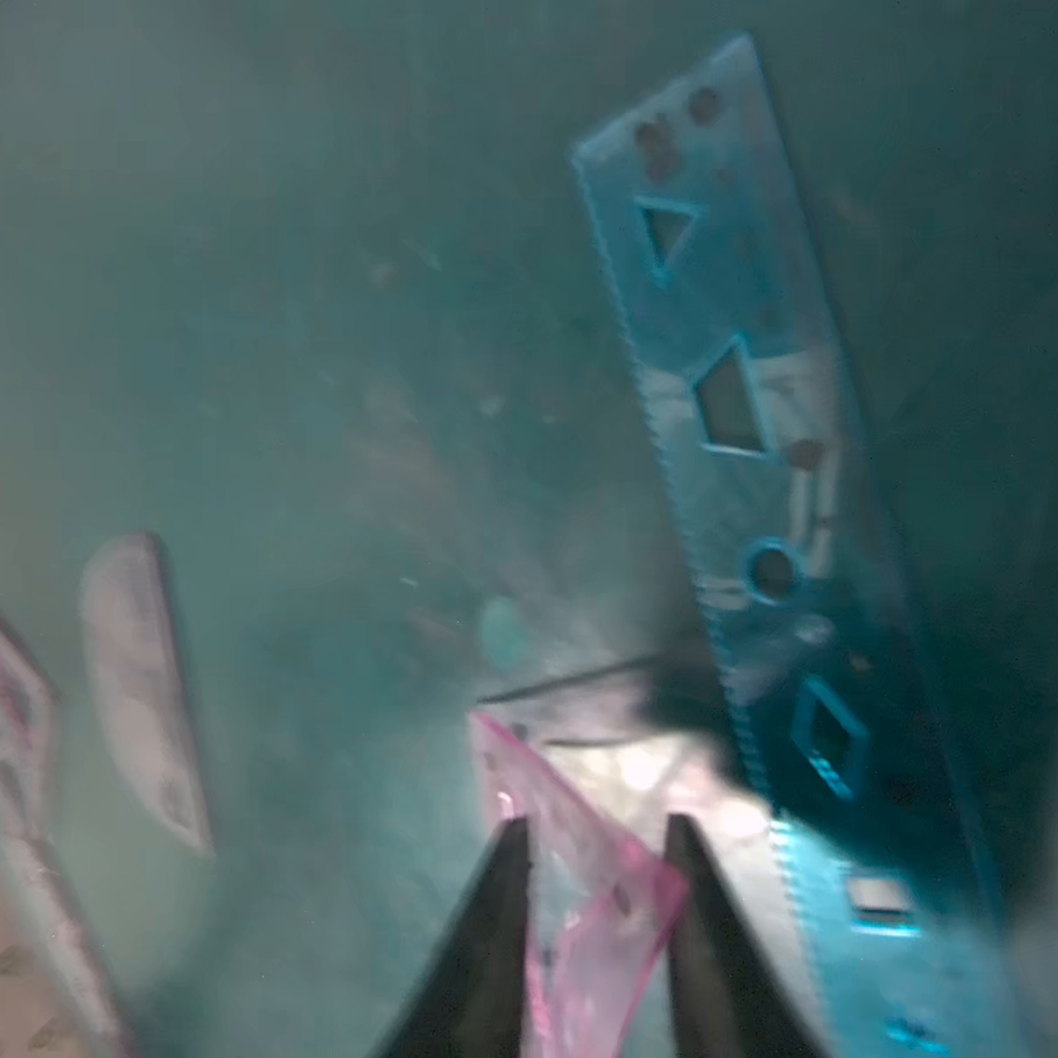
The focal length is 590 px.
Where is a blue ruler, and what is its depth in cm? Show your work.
Position in the image: (738, 367)
Opposite edges: (697, 597), (893, 542)
Size in the image = sqrt((893 - 697)^2 + (597 - 542)^2) = 204 px
Actual size: about 3.2 cm
Depth = focal length * actual size / size in the image = 590 * 3.2 / 204 = 9.3 cm
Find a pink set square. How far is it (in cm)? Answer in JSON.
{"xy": [576, 926], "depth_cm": 12.8}
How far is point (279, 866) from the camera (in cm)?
18.5
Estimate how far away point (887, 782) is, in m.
0.094
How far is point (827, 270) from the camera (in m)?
0.087
